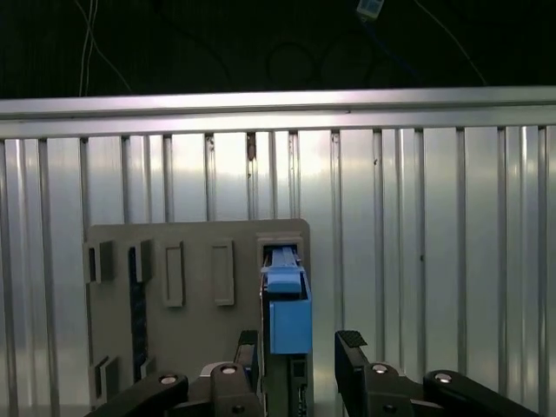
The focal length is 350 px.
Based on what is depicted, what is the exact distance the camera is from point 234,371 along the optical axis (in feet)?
0.36

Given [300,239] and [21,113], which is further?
[21,113]

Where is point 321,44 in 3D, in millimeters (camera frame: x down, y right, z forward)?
(-527, 142, 1079)

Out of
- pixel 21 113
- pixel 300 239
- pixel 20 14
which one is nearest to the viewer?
pixel 300 239

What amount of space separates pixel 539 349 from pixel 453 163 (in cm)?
20.2

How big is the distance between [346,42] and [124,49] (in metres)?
0.70

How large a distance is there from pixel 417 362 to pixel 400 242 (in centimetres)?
11.8

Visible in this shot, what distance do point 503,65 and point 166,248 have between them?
117.3 centimetres

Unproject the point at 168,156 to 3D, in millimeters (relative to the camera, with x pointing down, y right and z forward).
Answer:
(-53, -103, 331)

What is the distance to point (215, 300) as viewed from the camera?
31.4 centimetres

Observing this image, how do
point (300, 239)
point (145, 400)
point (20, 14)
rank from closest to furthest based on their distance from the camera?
point (145, 400), point (300, 239), point (20, 14)

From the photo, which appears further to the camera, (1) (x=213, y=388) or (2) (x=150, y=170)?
(2) (x=150, y=170)

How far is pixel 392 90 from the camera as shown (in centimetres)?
32.5

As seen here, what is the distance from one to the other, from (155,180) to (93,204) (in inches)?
2.56

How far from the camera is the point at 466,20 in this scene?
3.474 ft

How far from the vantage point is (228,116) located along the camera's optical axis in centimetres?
32.7

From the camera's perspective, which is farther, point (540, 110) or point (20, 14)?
point (20, 14)

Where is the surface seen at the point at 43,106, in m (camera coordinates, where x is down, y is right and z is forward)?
(-0.101, -0.221, 0.325)

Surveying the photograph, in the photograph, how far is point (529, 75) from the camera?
1003 mm

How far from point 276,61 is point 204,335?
37.67 inches

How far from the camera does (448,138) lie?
1.078 feet

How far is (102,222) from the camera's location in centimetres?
32.9

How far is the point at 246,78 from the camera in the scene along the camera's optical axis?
1.06 m
